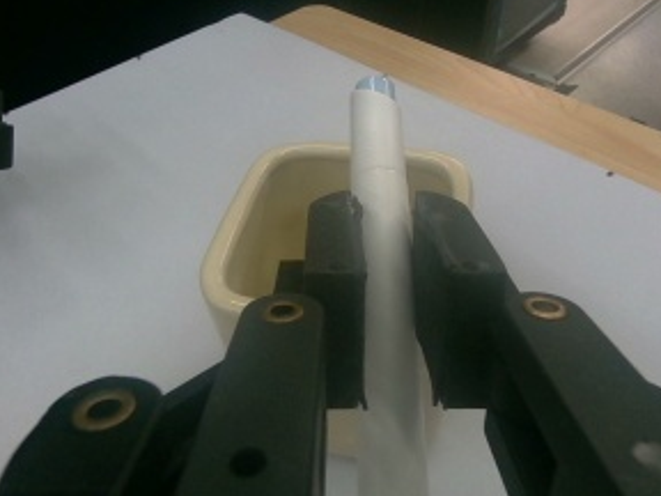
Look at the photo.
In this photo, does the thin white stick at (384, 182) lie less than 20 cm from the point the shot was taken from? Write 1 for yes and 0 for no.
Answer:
1
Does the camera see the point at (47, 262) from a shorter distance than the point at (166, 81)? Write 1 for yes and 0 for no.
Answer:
1
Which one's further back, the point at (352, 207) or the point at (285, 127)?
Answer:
The point at (285, 127).
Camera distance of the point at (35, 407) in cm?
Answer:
24.5 cm.
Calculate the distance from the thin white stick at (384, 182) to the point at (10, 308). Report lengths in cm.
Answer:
26.7 cm.
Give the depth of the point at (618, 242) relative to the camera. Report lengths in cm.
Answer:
28.7 cm.
